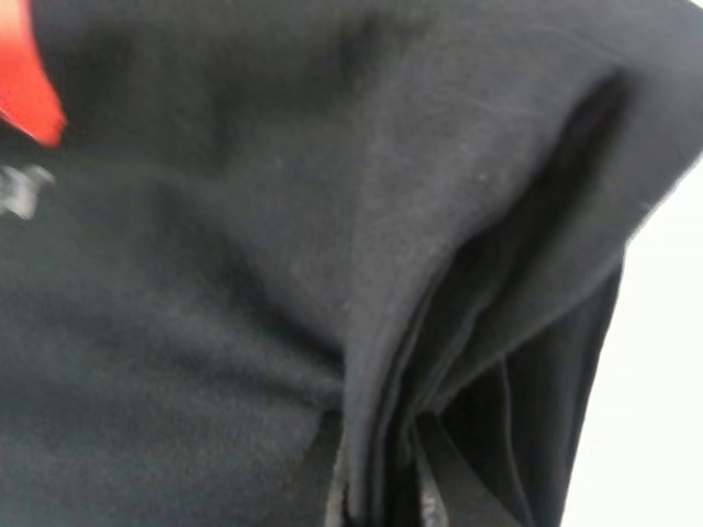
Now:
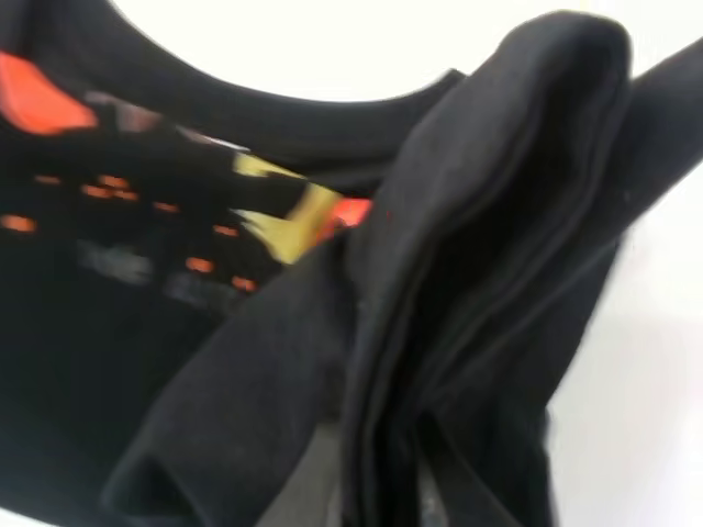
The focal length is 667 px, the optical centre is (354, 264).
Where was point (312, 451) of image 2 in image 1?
on the gripper
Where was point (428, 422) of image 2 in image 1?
on the gripper
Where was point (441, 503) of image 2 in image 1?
on the gripper
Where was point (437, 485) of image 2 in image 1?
on the gripper
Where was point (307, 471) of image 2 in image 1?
on the gripper
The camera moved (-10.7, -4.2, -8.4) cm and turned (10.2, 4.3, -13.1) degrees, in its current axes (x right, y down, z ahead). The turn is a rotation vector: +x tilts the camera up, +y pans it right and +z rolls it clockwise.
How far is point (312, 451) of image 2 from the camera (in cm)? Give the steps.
Match in image 1: it moves with the camera, so can't triangulate
Depth by eye ≈ 10.0 cm
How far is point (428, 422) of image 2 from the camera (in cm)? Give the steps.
Match in image 1: it moves with the camera, so can't triangulate
Depth by eye ≈ 11.2 cm
